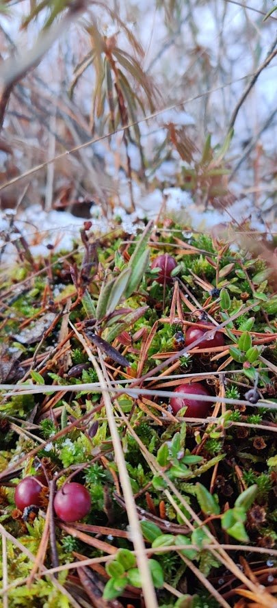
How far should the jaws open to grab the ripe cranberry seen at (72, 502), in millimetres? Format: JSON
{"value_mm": 11}
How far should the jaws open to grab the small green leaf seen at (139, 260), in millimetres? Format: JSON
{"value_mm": 7}
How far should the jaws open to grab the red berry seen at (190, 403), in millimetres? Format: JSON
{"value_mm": 12}
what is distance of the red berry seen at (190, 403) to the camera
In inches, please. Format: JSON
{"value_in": 6.7}
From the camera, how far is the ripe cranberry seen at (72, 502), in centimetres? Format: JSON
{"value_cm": 14.8}
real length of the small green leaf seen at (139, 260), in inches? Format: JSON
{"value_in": 1.0}
